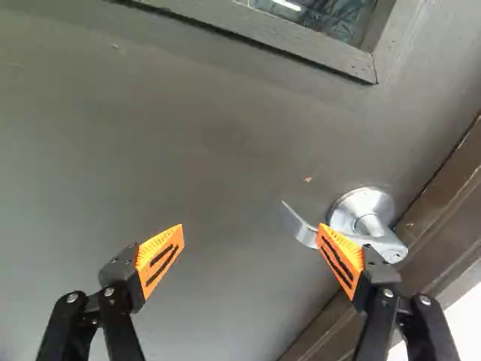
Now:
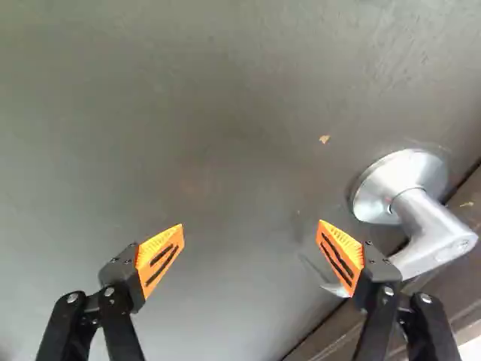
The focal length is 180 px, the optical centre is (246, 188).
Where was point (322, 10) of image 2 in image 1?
[308, 106]
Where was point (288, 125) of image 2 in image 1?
[286, 168]
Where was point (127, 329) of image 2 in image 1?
on the gripper
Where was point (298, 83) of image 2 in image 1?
[293, 144]
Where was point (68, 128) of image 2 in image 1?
[136, 164]
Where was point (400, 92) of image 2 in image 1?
[358, 151]
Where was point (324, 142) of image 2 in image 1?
[308, 181]
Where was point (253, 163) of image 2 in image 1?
[261, 192]
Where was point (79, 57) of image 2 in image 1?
[154, 122]
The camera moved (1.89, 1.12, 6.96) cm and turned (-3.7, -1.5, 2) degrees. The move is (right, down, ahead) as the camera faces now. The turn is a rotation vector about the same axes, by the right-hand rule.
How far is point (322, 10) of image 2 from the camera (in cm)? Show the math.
Match in image 1: (308, 106)
Lens distortion: too large to triangulate
Estimated depth ≈ 10.7 cm
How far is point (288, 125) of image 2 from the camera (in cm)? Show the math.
Match in image 1: (286, 168)
Lens distortion: small
Corrected for the turn = (286, 168) rotated by (3.7, 1.5, -2) degrees = (290, 154)
Parallax in y = 154 - 125 = 29 px
Pixels from centre = 154 - 188 = -34 px
Depth = (focal length × move down - pixels from centre × move ahead) / parallax = (180 × 1.12 - (-34) × 6.96) / 29 = (201.6 - (-236.64)) / 29 = 438.24 / 29 = 15.1 cm
